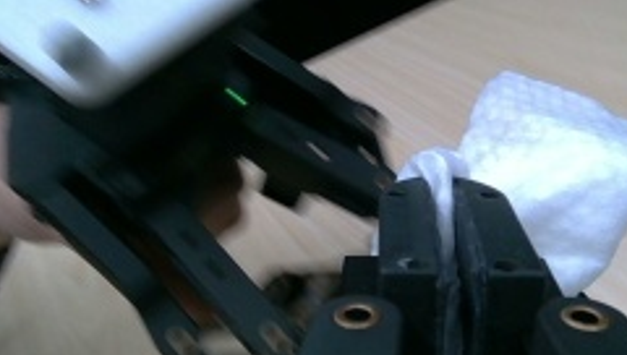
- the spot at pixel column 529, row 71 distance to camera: 41.4 cm.
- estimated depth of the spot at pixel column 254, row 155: 17.4 cm.
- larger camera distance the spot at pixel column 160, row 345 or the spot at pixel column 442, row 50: The spot at pixel column 442, row 50.
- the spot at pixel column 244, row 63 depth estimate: 17.0 cm.
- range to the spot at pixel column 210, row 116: 15.9 cm.
